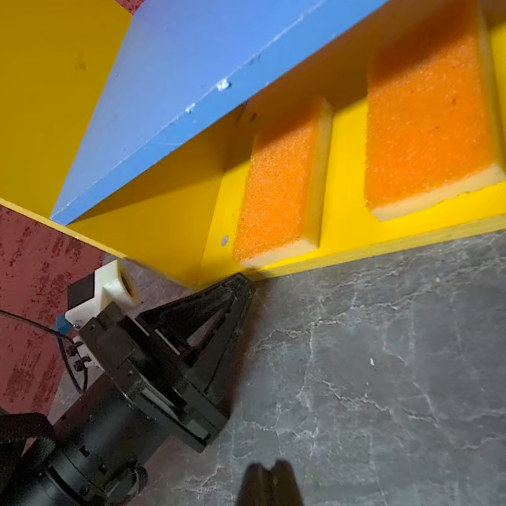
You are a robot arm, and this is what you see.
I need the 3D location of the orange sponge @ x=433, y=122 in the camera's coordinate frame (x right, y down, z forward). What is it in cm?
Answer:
(9.0, -5.7, 22.4)
